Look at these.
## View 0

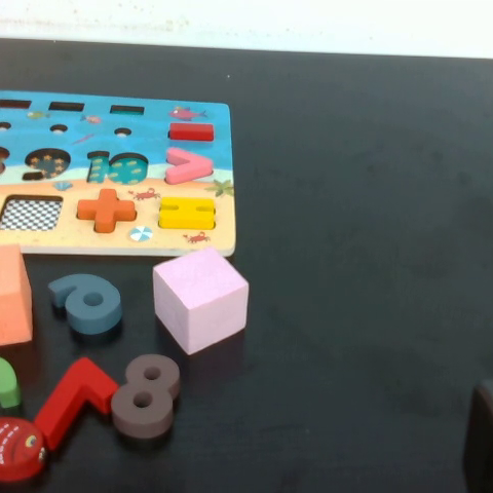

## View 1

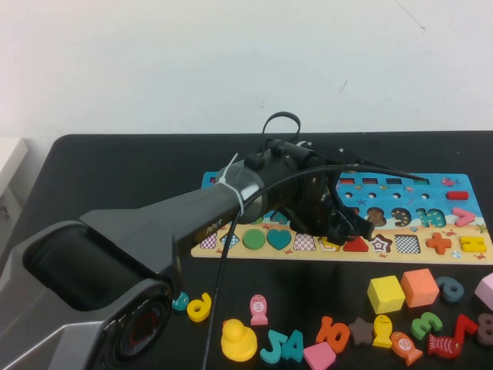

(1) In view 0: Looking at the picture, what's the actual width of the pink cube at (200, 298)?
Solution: 0.043m
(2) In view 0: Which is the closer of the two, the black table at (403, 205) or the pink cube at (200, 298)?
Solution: the pink cube
